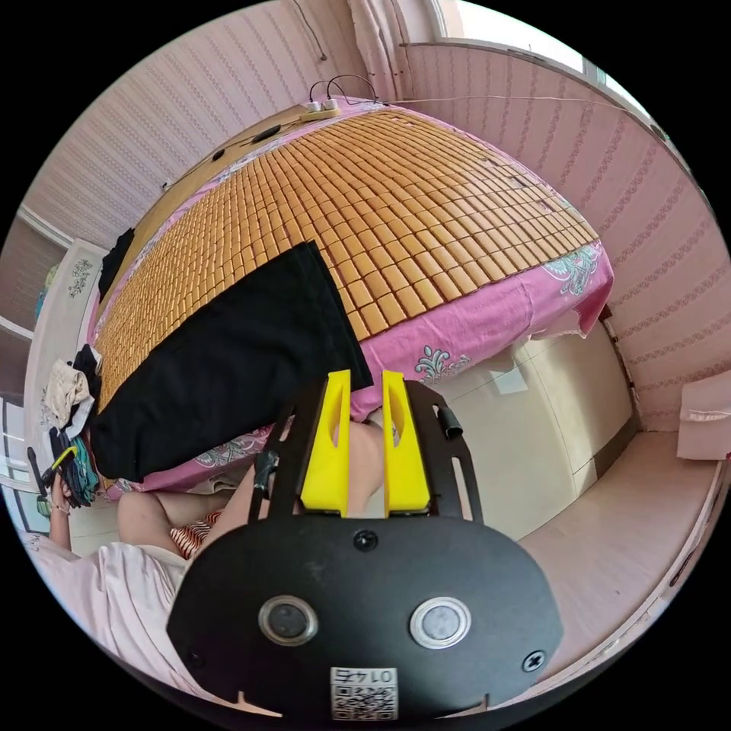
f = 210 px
- How far away from the viewer does the spot at (431, 563) sit (centimetres)?
- 3.8 centimeters
- The spot at (512, 413) or the spot at (249, 432), farther from camera?
- The spot at (512, 413)
- Is the spot at (426, 277) more than 10 centimeters from where the picture was taken?
- Yes
- I'd like to know the distance between the spot at (198, 381) and the spot at (426, 277). [centimetres]
- 41.1 centimeters
- What's the distance to the spot at (422, 228) from the camera position (centimetres)?
- 28.8 centimeters
- Find the depth of the spot at (198, 381). [centimetres]
- 31.3 centimeters
- If you stretched a string from the spot at (249, 432) straight to the spot at (452, 368), how long would it be (centimetres)?
- 33.4 centimeters
